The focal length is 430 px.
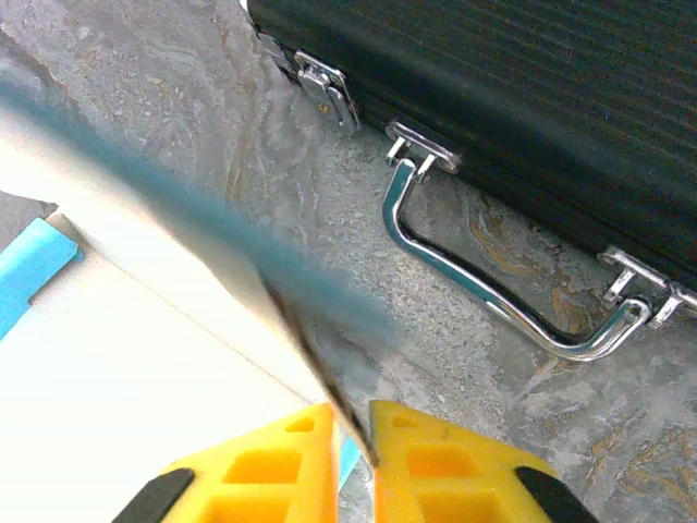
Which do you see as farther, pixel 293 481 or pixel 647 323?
pixel 647 323

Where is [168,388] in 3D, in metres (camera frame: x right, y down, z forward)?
(-0.088, 0.062, 0.206)

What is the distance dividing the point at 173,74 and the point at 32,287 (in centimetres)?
14.7

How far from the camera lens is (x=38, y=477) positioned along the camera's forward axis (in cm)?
21.2

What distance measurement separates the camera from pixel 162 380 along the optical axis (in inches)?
8.18

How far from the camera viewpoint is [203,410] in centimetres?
19.8

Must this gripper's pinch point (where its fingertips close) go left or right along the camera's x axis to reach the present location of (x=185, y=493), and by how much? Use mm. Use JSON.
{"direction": "left", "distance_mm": 24}

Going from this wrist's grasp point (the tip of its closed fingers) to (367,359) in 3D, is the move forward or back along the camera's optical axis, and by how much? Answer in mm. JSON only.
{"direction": "forward", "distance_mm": 92}

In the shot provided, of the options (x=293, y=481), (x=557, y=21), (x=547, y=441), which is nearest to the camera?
(x=293, y=481)

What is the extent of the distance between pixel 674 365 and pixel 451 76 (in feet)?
0.435

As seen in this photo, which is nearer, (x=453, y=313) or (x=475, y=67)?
(x=475, y=67)

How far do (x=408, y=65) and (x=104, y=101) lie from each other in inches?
8.69

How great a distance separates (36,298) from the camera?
0.795 feet

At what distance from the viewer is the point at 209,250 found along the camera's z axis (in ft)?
0.728

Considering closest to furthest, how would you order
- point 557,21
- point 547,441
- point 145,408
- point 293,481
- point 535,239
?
1. point 293,481
2. point 557,21
3. point 547,441
4. point 535,239
5. point 145,408

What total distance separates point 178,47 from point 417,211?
192mm

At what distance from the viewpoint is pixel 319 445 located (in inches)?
2.81

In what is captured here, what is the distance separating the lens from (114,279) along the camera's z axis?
231 millimetres

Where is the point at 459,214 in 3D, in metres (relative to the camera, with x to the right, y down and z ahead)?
(0.049, -0.022, 0.191)

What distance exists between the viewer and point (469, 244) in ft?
0.612

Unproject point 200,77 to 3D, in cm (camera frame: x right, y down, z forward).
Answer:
(-8.9, -11.0, 25.4)

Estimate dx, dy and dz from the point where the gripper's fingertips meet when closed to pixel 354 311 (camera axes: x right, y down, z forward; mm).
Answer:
(1, -13, 99)

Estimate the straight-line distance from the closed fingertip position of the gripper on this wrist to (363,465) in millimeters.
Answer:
95

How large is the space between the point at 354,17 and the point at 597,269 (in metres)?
0.136

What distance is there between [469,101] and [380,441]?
0.110 meters

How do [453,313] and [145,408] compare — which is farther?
[145,408]

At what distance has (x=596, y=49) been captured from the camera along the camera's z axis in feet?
0.417
